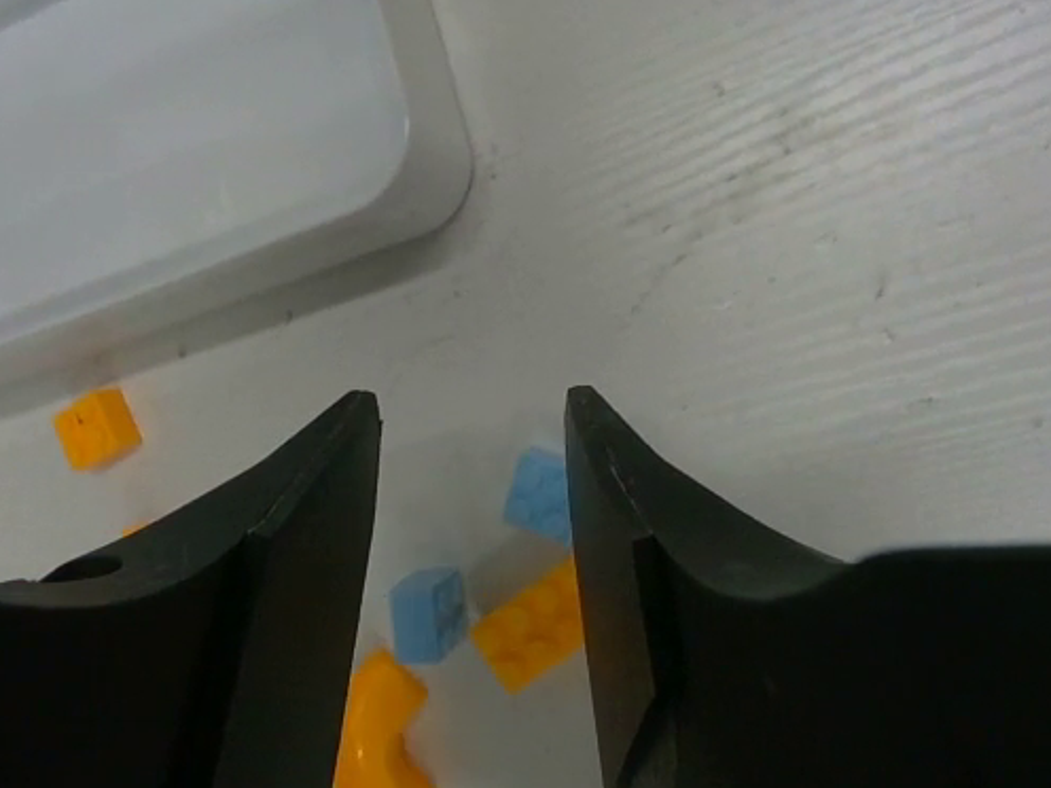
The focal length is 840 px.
Question: Is the orange square brick at [98, 431] the wrong answer to 'which is more to the right in this image, the orange square brick at [98, 431] or the blue brick at [426, 600]?'
Answer: Yes

Question: Viewed upside down, would the orange square brick at [98, 431] look lower in the photo than the blue brick at [426, 600]?
Answer: Yes

Question: After trading the spots of the blue brick at [426, 600] and the orange square brick at [98, 431], which way would the blue brick at [426, 600] have moved in the picture, right or left?
Answer: Left

